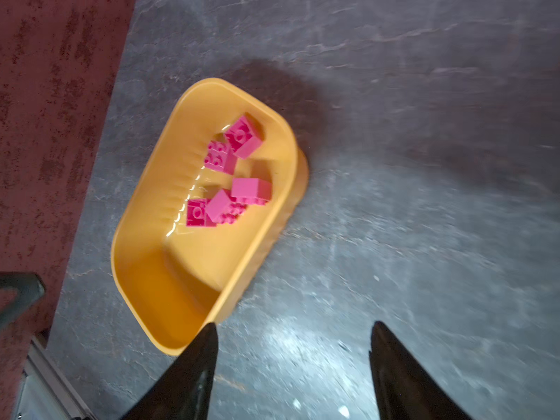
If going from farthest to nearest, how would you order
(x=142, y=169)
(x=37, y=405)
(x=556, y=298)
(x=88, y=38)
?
(x=37, y=405) > (x=88, y=38) > (x=142, y=169) > (x=556, y=298)

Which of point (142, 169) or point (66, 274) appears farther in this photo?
point (66, 274)

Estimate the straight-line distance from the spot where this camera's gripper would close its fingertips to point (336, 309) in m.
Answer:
0.153

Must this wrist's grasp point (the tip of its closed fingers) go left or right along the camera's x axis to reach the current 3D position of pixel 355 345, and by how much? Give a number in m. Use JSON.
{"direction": "right", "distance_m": 0.069}

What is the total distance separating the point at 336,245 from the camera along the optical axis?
0.774 ft

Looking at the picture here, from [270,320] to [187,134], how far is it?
0.219 meters

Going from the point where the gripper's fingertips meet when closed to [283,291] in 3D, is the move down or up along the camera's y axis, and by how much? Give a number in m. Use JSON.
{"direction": "down", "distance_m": 0.034}

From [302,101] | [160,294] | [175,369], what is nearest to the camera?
[175,369]

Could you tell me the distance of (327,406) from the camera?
0.231 metres

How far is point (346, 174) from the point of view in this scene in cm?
23.5

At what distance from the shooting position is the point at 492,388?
17.6 cm

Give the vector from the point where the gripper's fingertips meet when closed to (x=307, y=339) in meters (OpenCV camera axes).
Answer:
(0.026, 0.076, 0.148)

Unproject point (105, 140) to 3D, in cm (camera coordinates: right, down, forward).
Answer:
(-30.9, -11.6, 43.0)

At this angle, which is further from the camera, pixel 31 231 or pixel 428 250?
pixel 31 231

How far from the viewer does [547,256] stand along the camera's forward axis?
0.543ft

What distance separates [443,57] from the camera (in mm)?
202

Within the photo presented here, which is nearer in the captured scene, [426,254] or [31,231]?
[426,254]

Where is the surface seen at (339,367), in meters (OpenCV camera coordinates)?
(0.058, 0.141, 0.228)

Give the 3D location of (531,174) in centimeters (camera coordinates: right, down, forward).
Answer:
(19.4, -2.6, 17.1)

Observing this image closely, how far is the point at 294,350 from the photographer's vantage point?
249 mm

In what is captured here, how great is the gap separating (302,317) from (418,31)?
0.285 meters

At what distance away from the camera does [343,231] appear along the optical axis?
0.233 meters

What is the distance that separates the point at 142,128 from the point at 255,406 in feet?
1.300

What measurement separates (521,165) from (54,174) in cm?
65.5

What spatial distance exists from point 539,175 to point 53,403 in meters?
0.740

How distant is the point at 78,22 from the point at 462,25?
0.565 meters

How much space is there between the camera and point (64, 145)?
0.444 m
